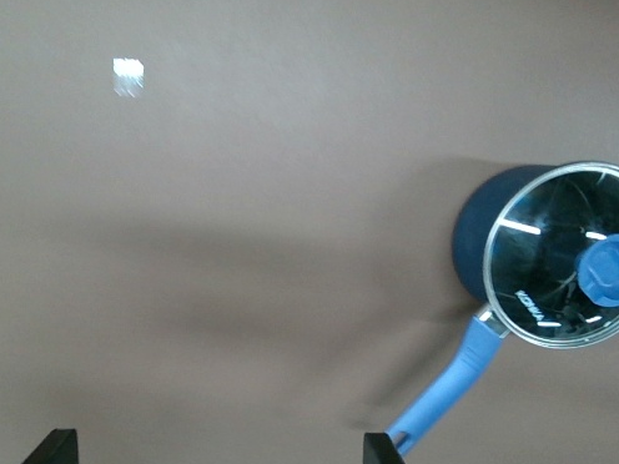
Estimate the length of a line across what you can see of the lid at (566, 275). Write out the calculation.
Actual size ≈ 16.6 cm
Opposite edges: (566, 166), (566, 347)
Size in the image = 347 − 166 = 181 px
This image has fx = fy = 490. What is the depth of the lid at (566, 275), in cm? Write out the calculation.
Depth = focal length × actual size ÷ size in the image = 490 × 16.6 ÷ 181 = 44.9 cm
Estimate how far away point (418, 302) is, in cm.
52.8
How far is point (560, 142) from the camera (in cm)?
49.3
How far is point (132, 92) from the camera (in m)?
0.470
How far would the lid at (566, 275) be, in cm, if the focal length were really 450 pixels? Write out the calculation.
Depth = focal length × actual size ÷ size in the image = 450 × 16.6 ÷ 181 = 41.3 cm
